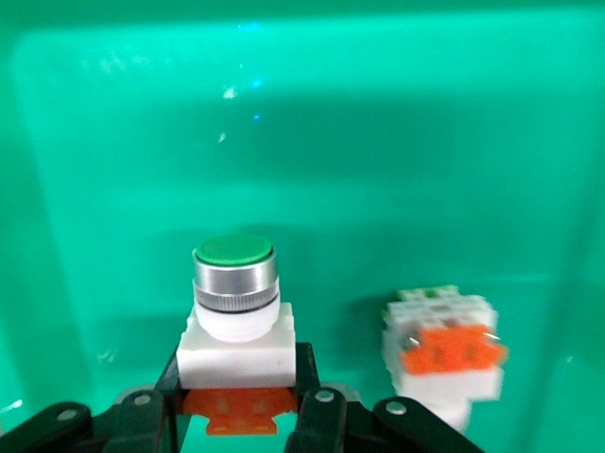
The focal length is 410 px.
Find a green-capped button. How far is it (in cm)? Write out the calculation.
Position in the image: (231, 251)
Edge pixels: (196, 250), (271, 250)
Apparent span = 271 - 196 = 75 px
Physical span ≈ 2.4 cm
Depth = focal length × physical span / apparent span = 410 × 2.4 / 75 = 13.1 cm
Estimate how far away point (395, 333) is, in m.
0.157
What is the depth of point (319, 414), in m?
0.108
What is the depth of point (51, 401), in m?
0.169
